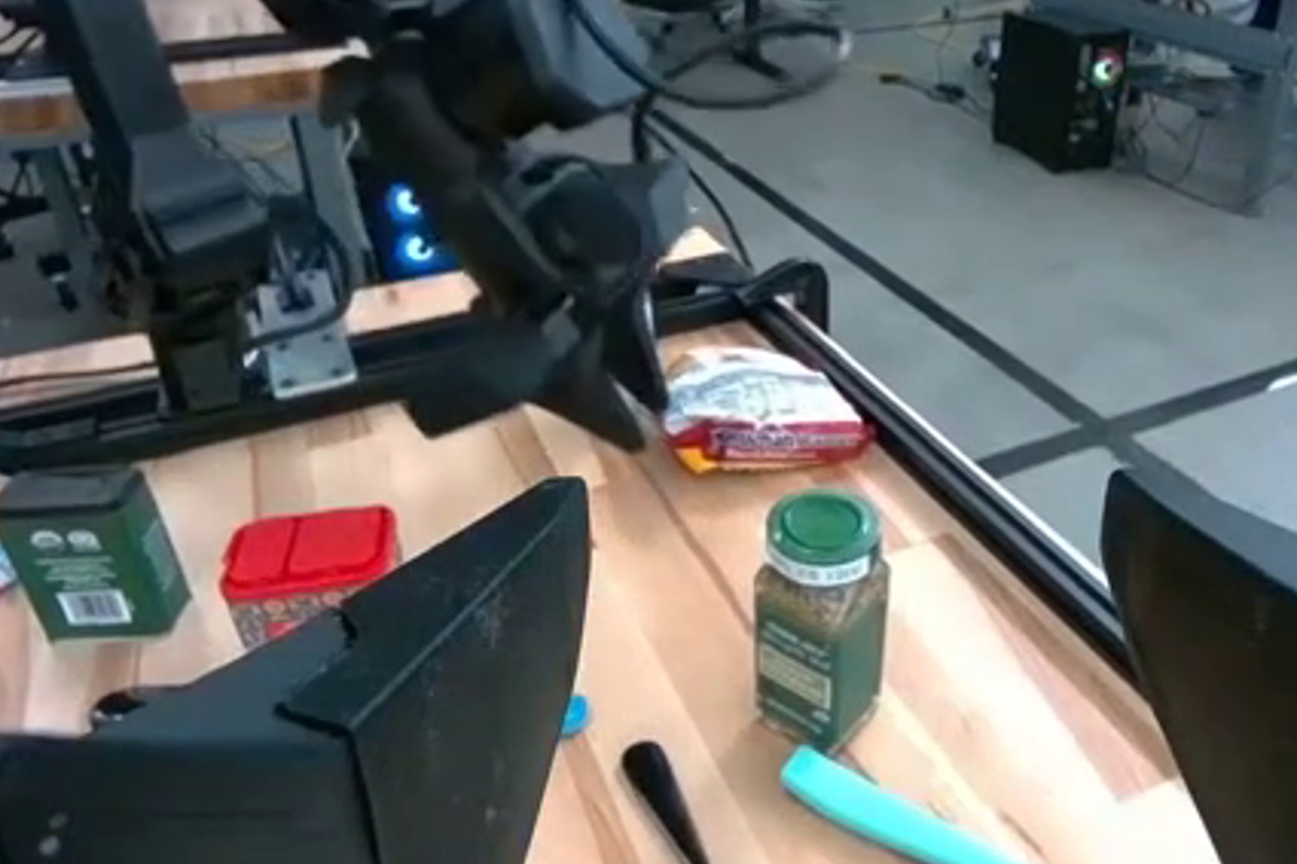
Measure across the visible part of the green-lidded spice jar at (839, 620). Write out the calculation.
Physical size ~ 5.3 cm
Opposite edges: (756, 615), (887, 624)
Size in the image = sqrt((887 - 756)**2 + (624 - 615)**2) = 131 px
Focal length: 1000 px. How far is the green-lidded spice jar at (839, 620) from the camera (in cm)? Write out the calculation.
Distance = focal length * physical size / size in the image = 1000 * 5.3 / 131 = 40.5 cm
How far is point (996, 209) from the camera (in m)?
3.309
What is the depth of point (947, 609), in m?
0.495
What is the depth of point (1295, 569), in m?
0.083
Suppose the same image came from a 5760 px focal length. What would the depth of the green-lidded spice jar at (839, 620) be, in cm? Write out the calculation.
Distance = focal length * physical size / size in the image = 5760 * 5.3 / 131 = 233.0 cm
